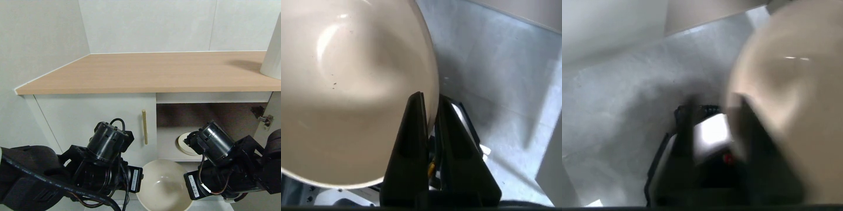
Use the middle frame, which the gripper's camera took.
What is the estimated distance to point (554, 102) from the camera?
649mm

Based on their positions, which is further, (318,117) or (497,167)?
(497,167)

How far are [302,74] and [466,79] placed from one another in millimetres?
587

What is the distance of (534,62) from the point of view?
63.1cm

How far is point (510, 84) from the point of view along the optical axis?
26.09 inches

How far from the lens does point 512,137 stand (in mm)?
712

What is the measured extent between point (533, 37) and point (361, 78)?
2.056ft

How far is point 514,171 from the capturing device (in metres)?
0.743

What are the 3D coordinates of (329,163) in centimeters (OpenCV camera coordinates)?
(-7.5, 4.7, 15.4)

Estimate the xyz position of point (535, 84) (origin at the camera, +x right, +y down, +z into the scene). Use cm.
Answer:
(37.7, -7.1, 64.6)

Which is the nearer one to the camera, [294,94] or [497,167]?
[294,94]

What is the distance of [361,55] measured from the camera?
167 millimetres

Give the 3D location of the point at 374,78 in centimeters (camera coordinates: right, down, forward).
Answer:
(-4.2, -2.4, 16.8)

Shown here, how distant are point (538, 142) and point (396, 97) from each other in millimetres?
705

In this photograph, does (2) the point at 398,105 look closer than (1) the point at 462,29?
Yes

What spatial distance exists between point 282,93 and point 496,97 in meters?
0.647

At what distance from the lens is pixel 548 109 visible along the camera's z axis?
2.161 feet

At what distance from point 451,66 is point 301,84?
1.883 ft

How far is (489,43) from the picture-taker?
0.645 meters

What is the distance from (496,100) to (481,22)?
0.267 metres

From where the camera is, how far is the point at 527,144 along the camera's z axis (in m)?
0.707
